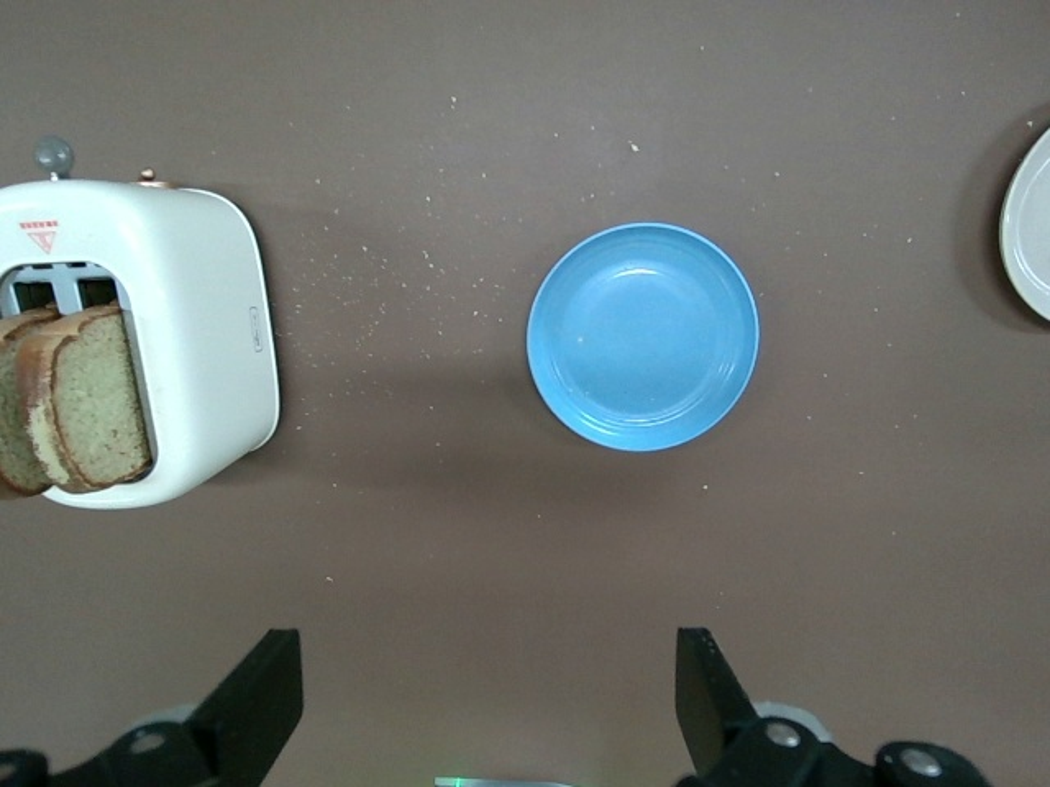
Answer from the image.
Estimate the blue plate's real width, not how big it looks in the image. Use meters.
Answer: approx. 0.200 m
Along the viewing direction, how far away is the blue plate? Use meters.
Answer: approx. 0.561 m
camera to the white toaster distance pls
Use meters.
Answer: approx. 0.432 m
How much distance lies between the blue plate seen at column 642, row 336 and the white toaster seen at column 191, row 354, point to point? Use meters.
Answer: approx. 0.356 m
